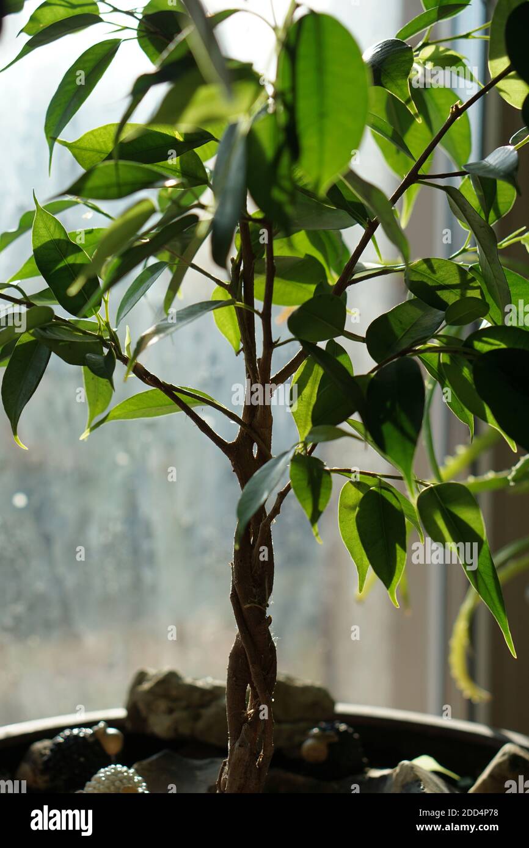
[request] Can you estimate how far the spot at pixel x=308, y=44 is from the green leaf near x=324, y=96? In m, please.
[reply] 0.021 meters
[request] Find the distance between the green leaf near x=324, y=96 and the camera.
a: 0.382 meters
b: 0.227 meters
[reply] a: 0.382 meters
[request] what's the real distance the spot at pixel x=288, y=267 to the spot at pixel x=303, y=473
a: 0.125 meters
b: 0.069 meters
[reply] a: 0.125 meters
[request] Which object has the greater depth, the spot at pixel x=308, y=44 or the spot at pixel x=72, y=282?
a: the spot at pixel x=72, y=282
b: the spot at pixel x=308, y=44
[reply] a: the spot at pixel x=72, y=282
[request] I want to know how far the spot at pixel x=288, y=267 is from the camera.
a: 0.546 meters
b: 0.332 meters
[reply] a: 0.546 meters
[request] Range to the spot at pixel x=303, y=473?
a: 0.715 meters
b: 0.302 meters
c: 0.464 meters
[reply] c: 0.464 meters
